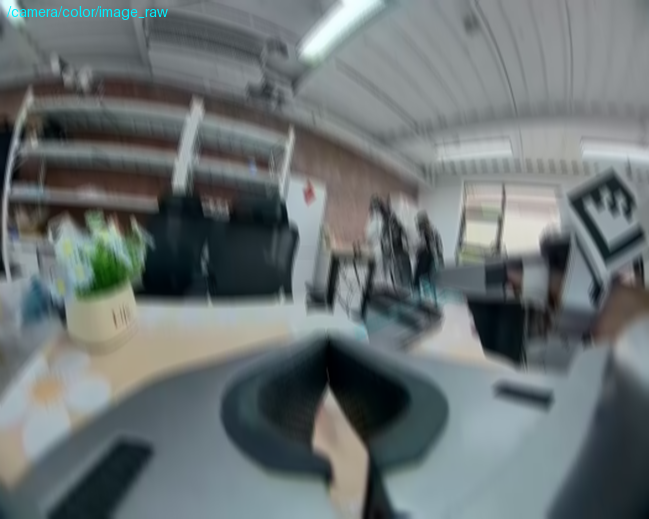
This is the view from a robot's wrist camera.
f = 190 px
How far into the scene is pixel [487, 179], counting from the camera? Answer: 301 centimetres
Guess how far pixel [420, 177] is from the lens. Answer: 352 centimetres
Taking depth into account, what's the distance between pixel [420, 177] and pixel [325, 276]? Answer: 303 centimetres
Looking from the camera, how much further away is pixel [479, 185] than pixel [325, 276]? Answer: 65 centimetres
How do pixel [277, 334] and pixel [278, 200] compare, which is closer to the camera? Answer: pixel [277, 334]
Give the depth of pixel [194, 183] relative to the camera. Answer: 174 centimetres
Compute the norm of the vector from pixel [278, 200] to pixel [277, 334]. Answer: 86 centimetres
